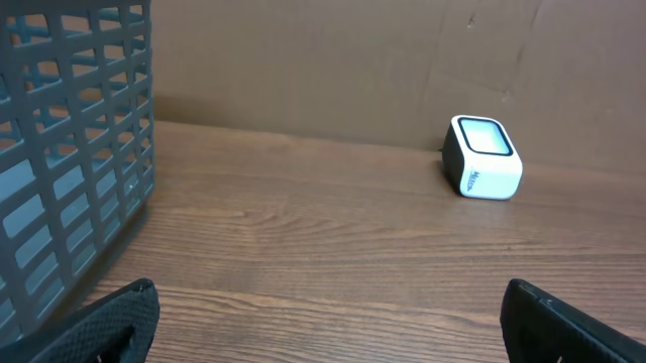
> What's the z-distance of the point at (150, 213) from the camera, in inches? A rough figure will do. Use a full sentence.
The range from the camera to the point at (150, 213) is 15 inches.
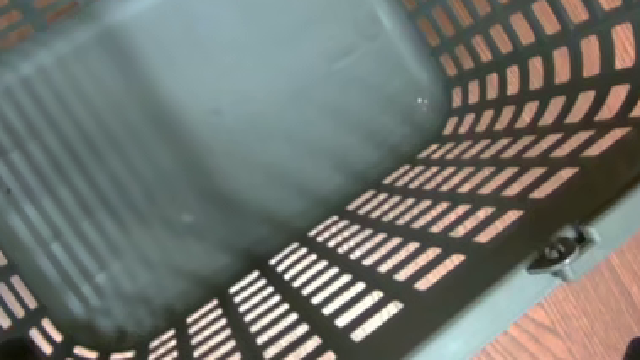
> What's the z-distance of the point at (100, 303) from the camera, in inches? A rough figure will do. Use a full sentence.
The range from the camera to the point at (100, 303) is 16 inches.
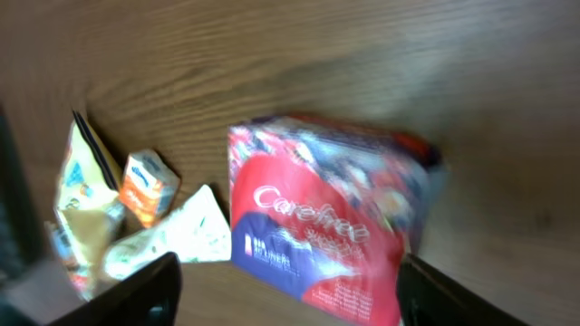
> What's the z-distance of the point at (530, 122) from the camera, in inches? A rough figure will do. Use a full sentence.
The range from the camera to the point at (530, 122) is 6 inches.
